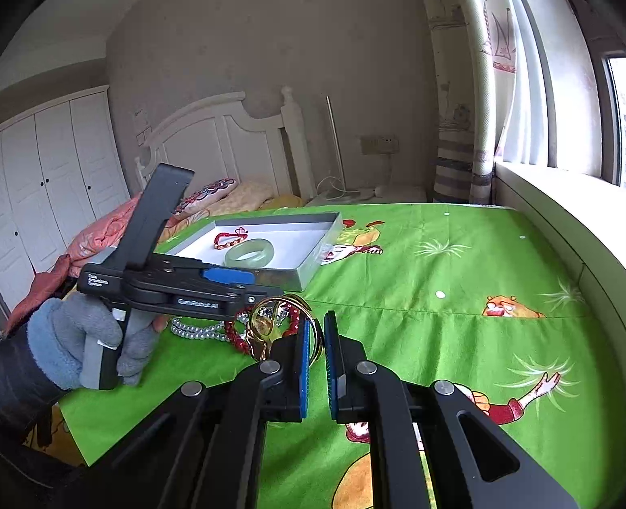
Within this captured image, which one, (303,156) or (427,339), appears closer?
(427,339)

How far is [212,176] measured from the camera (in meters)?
1.412

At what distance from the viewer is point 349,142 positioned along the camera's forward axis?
42.29 inches

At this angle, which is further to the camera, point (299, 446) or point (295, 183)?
point (295, 183)

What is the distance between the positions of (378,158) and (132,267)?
1.113 metres

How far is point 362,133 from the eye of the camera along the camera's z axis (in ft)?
3.380

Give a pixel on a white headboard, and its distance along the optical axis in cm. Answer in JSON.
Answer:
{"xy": [215, 140], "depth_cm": 127.7}

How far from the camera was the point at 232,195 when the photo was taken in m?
1.167

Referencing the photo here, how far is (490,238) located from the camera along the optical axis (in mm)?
300

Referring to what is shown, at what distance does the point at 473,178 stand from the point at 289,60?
1021 mm

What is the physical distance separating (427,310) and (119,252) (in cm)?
26.1

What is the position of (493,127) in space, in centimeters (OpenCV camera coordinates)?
(39.2, -27.9, 38.2)

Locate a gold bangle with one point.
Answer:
(288,310)

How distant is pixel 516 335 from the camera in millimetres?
154

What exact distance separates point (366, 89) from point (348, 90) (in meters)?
0.080

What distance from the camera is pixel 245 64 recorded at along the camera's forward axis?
3.348ft

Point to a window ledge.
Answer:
(558, 197)

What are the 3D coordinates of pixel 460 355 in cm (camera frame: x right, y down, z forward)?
(11.7, 7.9, 16.1)

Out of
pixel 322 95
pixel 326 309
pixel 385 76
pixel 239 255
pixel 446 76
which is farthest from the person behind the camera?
pixel 322 95

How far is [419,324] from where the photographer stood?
20.2 centimetres
